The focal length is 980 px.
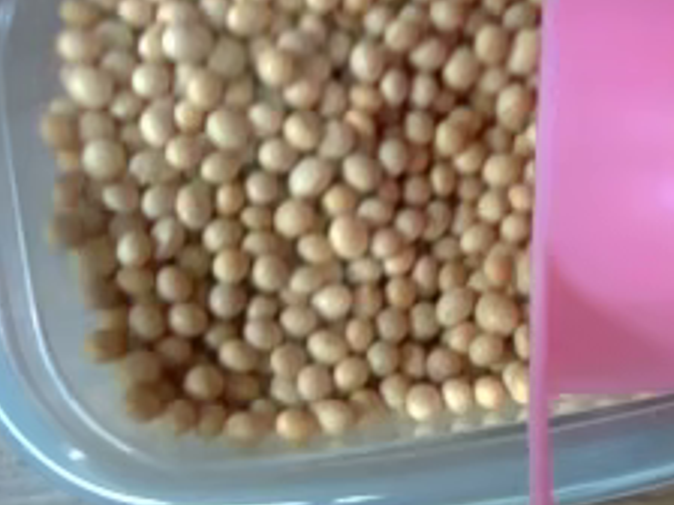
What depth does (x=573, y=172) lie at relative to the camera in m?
0.107

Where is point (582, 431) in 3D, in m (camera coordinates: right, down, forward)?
(0.035, 0.025, 0.135)

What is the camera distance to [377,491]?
0.476 ft

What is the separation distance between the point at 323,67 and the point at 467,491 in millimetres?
87

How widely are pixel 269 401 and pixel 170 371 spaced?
1.8 centimetres

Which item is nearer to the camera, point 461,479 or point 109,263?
point 461,479

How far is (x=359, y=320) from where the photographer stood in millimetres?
185

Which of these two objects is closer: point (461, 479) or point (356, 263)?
point (461, 479)

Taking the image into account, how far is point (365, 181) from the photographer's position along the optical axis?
0.186 meters

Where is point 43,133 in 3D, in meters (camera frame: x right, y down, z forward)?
(-0.049, -0.020, 0.186)

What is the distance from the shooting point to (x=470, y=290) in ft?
0.598

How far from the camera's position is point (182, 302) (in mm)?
189

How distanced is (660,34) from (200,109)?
0.103 metres

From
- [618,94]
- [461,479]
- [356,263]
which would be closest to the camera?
[618,94]

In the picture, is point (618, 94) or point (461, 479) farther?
point (461, 479)

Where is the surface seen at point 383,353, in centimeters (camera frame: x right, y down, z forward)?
(0.9, 1.9, 18.2)

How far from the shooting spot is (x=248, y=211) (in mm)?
192

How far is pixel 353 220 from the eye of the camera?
0.186 m

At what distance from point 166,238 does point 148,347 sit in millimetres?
20

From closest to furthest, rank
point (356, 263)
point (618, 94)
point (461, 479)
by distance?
point (618, 94) → point (461, 479) → point (356, 263)

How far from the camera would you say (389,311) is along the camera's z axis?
184 mm

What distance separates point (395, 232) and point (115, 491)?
0.066m
